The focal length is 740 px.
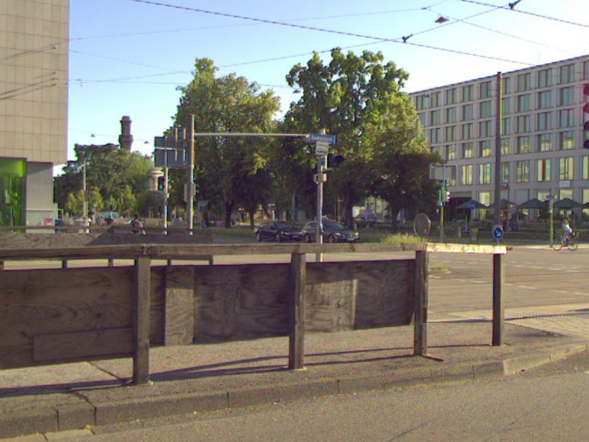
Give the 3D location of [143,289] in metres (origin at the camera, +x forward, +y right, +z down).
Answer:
(5.78, -1.18, 0.52)

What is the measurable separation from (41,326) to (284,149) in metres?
64.9

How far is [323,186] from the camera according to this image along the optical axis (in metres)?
71.1

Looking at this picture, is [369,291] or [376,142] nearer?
[369,291]

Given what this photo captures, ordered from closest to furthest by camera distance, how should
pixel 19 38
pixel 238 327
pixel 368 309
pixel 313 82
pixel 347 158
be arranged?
pixel 238 327
pixel 368 309
pixel 19 38
pixel 347 158
pixel 313 82

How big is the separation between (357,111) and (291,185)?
10123 mm

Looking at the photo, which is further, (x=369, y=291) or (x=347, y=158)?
(x=347, y=158)

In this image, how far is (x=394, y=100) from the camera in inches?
2320

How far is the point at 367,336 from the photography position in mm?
8191

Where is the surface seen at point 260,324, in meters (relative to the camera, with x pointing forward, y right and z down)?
(6.35, -0.30, 0.85)

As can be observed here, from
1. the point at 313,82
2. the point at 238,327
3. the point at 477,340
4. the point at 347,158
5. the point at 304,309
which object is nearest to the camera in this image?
the point at 238,327

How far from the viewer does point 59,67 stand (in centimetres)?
3886

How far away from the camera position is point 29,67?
3812cm

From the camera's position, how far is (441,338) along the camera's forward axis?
803 centimetres

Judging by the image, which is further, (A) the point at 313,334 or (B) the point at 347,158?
(B) the point at 347,158

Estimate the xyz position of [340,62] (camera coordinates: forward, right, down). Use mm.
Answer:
(64586, 4040, -13359)

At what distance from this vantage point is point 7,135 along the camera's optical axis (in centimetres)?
3761

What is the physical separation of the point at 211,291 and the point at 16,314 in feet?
5.12

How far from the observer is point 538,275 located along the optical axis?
1786 cm

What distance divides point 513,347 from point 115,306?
4.15m

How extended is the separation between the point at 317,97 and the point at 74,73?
3125cm

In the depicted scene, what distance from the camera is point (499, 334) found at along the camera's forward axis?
8476 millimetres

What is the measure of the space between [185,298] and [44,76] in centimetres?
3562
